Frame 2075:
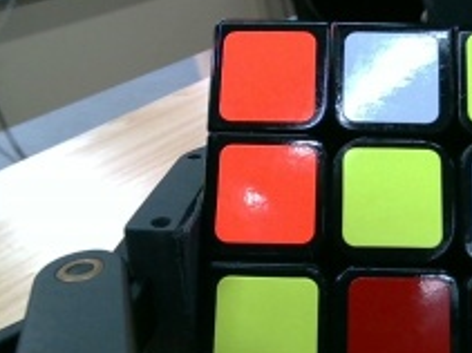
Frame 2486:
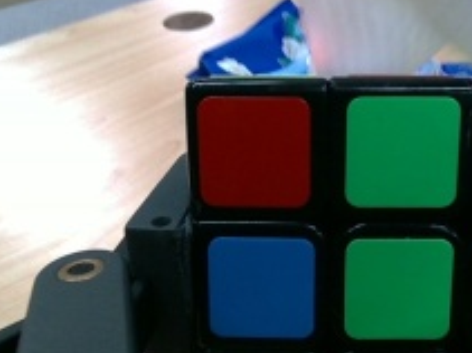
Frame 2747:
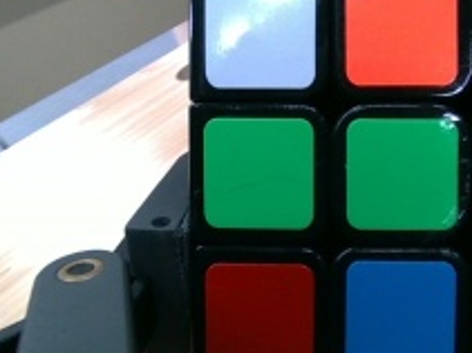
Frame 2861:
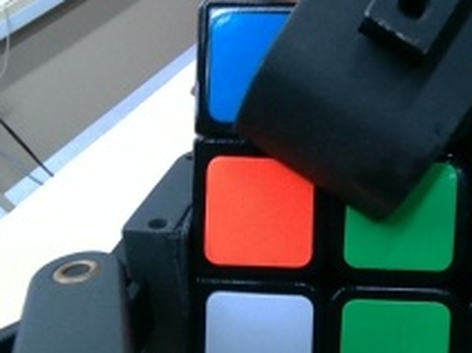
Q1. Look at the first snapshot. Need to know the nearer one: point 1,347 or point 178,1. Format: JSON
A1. {"result": "point 1,347"}

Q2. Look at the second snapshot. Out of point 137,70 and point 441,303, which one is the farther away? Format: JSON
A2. {"result": "point 137,70"}

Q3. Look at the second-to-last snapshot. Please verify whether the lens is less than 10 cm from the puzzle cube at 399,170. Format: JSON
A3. {"result": true}

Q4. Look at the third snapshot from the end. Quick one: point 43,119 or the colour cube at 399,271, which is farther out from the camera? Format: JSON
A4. {"result": "point 43,119"}

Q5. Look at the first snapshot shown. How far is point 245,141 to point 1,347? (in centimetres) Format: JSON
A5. {"result_cm": 4.6}

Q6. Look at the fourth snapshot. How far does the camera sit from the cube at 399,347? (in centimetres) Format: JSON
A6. {"result_cm": 7.1}

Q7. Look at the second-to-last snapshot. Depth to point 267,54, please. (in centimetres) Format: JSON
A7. {"result_cm": 7.2}

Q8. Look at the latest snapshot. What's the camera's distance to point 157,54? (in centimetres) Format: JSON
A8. {"result_cm": 175.2}

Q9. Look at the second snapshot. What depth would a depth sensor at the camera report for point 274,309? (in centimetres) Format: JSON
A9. {"result_cm": 7.6}

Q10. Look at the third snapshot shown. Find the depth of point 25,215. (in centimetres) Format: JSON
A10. {"result_cm": 38.9}

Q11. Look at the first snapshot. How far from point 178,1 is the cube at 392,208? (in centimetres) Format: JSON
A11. {"result_cm": 178.6}

